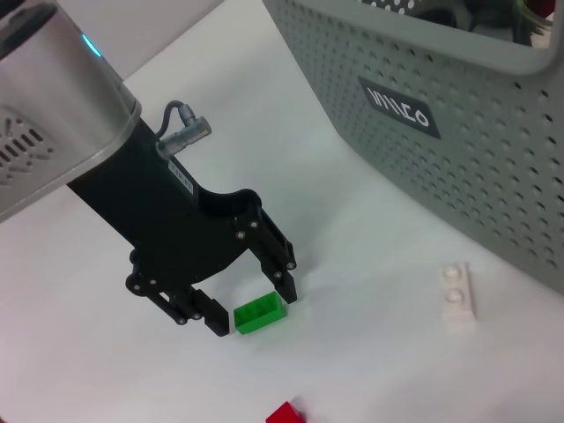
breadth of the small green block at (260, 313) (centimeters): 2
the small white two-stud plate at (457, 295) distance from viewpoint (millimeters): 289
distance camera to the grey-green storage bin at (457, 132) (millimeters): 227
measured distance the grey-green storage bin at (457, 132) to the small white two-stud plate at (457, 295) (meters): 0.10
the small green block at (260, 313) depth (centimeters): 35
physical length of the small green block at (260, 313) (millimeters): 36
